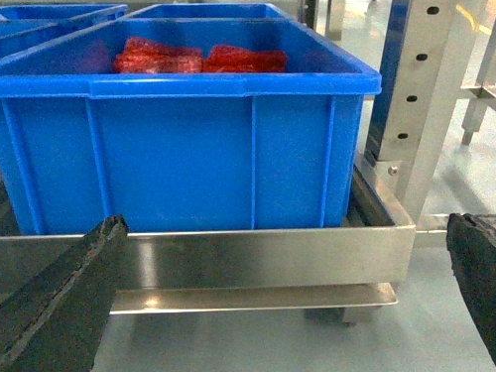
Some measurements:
### What is the depth value of the steel upright post at pixel column 427, row 46? Reply in plain English.
Roughly 41.9 cm from the viewpoint.

### Does the rail at pixel column 222, row 259 lie closer than 15 cm to the tips of the claw? (Y/N)
N

### Where does the steel upright post at pixel column 427, row 46 sit laterally compared with the fingertips? Reply in plain English.
About 17.3 cm to the right.

